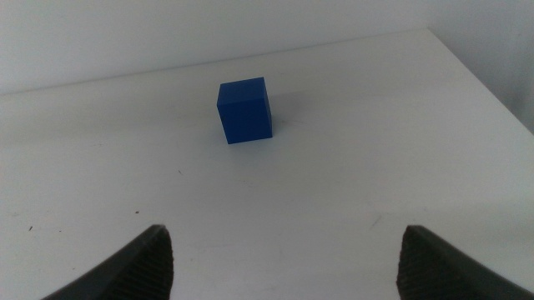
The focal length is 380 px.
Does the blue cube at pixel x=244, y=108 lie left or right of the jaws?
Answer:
Left
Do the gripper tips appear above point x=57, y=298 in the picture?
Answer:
Yes
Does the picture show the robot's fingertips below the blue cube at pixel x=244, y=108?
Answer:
Yes
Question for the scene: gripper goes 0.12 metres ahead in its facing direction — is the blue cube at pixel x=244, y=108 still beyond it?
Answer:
Yes
